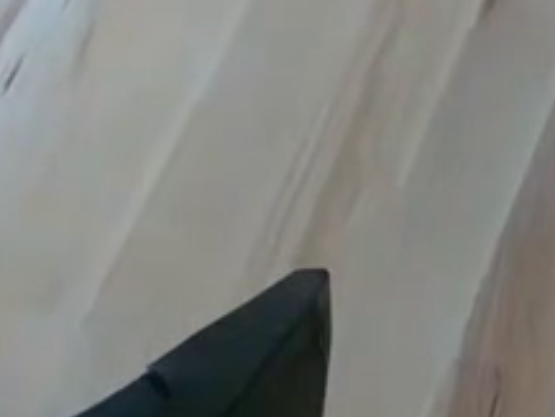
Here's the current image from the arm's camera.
The real-world distance between point (14,269) and point (479,228) is approximately 18.2 cm.
Seen from the camera, point (517,369) lies at a depth of 30.5 cm.
Between point (479,228) and point (177,377), the nearer to the camera turns out to be point (177,377).
